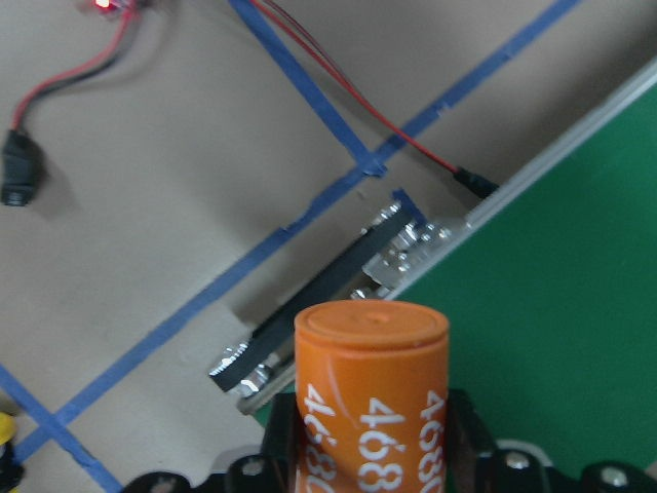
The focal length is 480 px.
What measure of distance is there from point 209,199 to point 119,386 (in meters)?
0.121

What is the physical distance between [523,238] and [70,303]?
9.58 inches

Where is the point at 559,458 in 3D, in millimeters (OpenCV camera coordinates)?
(108, 100, 225)

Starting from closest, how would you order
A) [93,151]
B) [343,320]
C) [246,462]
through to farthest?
[246,462] < [343,320] < [93,151]

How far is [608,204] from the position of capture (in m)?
0.217

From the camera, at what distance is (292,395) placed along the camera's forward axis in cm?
14.7

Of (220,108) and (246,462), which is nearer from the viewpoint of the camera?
(246,462)

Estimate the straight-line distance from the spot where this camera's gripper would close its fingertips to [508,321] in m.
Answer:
0.092

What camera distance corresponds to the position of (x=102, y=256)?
0.269 metres

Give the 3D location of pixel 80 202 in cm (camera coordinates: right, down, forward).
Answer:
(-14.0, -2.5, 26.5)

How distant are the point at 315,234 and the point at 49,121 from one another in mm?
158

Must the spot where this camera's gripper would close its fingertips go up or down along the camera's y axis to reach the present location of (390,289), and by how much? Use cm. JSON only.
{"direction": "up", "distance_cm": 3.9}

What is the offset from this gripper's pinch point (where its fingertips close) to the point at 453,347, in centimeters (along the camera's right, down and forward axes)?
(4.3, -1.2, 5.6)

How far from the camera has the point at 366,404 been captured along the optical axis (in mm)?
125

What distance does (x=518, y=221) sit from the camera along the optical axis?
214 millimetres

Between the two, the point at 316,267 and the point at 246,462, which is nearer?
the point at 246,462

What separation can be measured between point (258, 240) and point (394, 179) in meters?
0.087

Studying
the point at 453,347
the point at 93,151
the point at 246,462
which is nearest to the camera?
the point at 246,462

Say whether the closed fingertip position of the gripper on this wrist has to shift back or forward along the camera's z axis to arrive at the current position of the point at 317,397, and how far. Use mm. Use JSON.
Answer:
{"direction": "back", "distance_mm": 29}

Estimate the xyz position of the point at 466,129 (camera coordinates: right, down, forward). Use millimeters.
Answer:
(80, -70, 280)

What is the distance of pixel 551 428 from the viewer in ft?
0.733

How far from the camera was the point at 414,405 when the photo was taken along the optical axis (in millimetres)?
127

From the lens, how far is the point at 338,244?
280 millimetres

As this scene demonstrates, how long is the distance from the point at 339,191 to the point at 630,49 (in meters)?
0.195

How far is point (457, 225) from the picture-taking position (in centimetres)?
22.4

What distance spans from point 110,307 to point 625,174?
0.274m

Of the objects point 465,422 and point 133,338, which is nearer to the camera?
point 465,422
